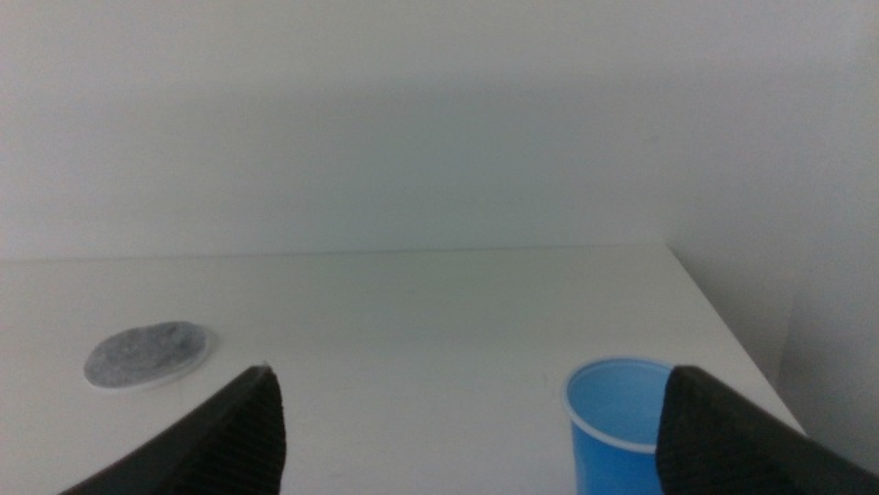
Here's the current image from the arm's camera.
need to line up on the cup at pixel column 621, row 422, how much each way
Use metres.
Right: 0.088 m / down: 0.122 m.
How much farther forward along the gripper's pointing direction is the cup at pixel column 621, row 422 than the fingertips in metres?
Approx. 0.171 m.
